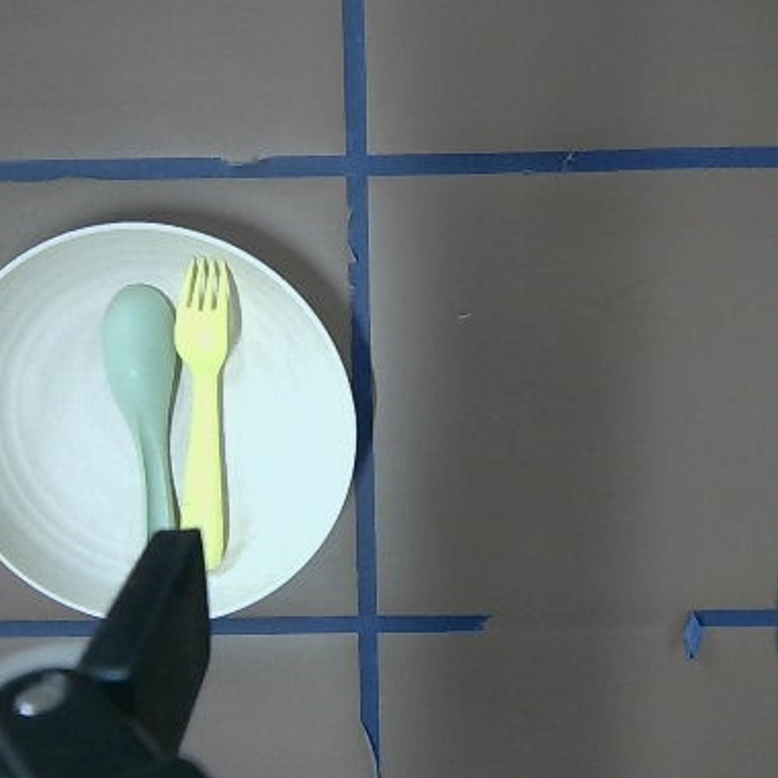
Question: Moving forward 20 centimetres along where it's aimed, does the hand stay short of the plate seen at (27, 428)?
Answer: yep

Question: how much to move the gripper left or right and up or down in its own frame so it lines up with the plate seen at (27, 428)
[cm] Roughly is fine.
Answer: 21 to the left / 8 down

